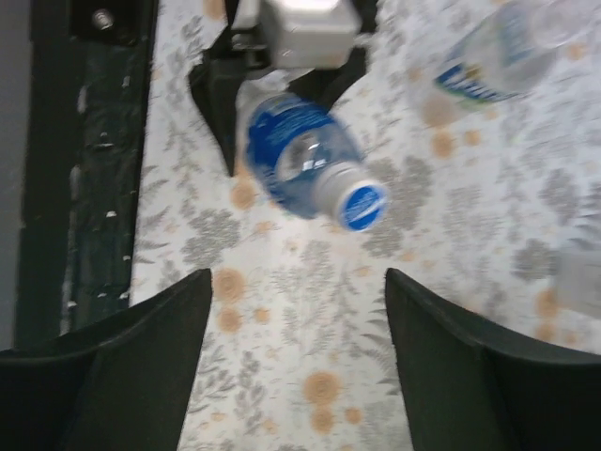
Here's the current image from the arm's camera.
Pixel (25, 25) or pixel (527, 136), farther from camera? Pixel (527, 136)
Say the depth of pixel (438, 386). About 9.1 centimetres
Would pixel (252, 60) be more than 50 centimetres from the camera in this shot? No
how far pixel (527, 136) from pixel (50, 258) About 58.9 centimetres
